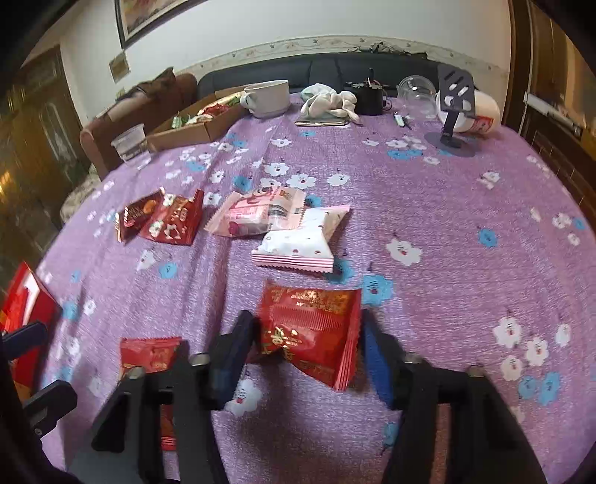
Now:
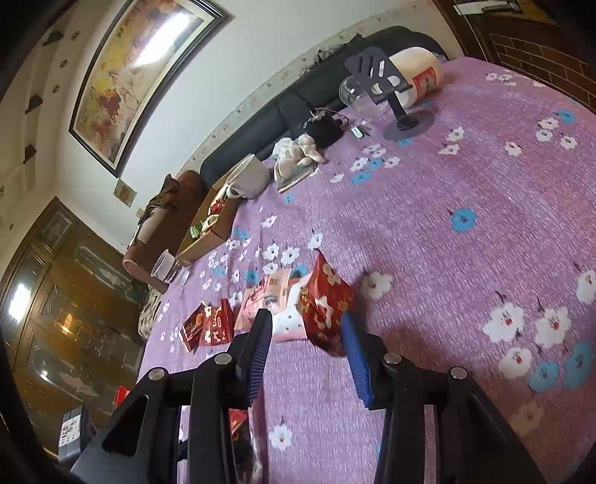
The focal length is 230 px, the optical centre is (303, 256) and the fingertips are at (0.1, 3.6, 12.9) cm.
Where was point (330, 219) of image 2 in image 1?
[362, 169]
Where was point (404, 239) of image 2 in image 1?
[435, 224]
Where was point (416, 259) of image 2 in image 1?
[445, 245]
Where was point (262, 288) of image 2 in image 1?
[268, 195]
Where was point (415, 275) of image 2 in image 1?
[444, 259]
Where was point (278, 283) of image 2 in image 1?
[290, 198]
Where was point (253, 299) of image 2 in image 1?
[251, 202]
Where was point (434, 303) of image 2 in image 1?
[458, 291]
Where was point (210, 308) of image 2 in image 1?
[173, 197]
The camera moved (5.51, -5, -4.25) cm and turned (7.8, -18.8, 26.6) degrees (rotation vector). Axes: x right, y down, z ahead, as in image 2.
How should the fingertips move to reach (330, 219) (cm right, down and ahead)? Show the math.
Same point in image 1: (362, 169)
Lens distortion: small
Without the rotation = (362, 169) rotated by (-7.8, 18.8, -26.6) degrees = (400, 159)
Disparity in x = 400 - 330 = 70 px
Pixels from centre = 400 - 303 = 97 px
Depth = (focal length * move right - pixels from centre * move ahead) / disparity = (230 * 5.51 - 97 * (-4.25)) / 70 = (1267.3 - (-412.25)) / 70 = 1679.55 / 70 = 24.0 cm
Right of the camera = (x - centre x) * depth / focal length = (330 - 303) * 24.0 / 230 = 2.8 cm
Down from the camera = (y - centre y) * depth / focal length = (219 - 256) * 24.0 / 230 = -3.9 cm
Offset = (right, down, depth) - fingertips = (2.8, -3.9, 24.0) - (0.1, 3.6, 12.9) = (2.7, -7.5, 11.1) cm
Between the fingers? no
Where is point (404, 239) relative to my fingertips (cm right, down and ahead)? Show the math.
Same point in image 1: (435, 224)
Lens distortion: too large to triangulate
Estimated depth: about 16.9 cm
Right of the camera: about 7.9 cm
Down from the camera: about -1.3 cm
Offset = (right, down, depth) - fingertips = (7.9, -1.3, 16.9) - (0.1, 3.6, 12.9) = (7.8, -4.9, 4.0) cm
Between the fingers? no
